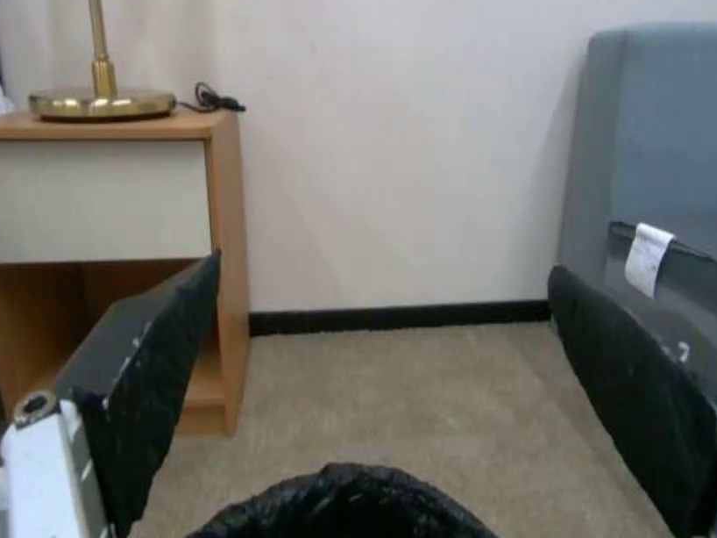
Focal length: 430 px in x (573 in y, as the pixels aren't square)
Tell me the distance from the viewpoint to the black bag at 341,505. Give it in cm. 34
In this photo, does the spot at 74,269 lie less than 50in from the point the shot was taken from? Yes.
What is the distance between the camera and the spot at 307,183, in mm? 1034
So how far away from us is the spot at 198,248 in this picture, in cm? 72
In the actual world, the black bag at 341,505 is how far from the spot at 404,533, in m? 0.05
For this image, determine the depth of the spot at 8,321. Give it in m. 0.72
